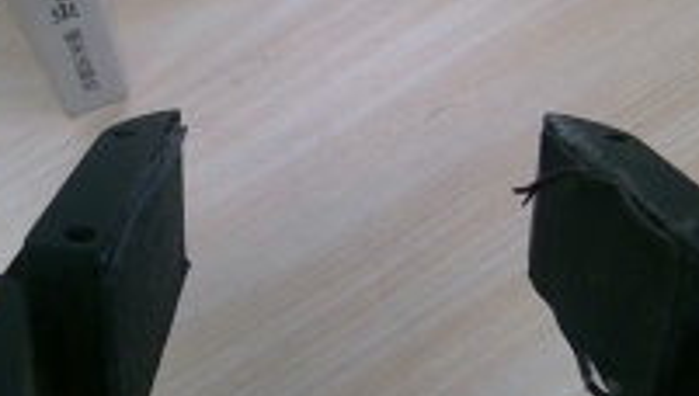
| the spot at pixel (x=78, y=390) z-depth (cm) | 7.5 |
| range to the spot at pixel (x=300, y=119) (cm) | 19.3 |
| the spot at pixel (x=603, y=109) z-depth (cm) | 20.3 |
| farther target (the spot at pixel (x=168, y=251), the spot at pixel (x=189, y=366)) | spot at pixel (x=189, y=366) |
| 3D distance between the spot at pixel (x=78, y=390) and the spot at pixel (x=22, y=258) (cm) | 1.4 |
| the spot at pixel (x=380, y=5) range from camera (cm) | 21.2 |
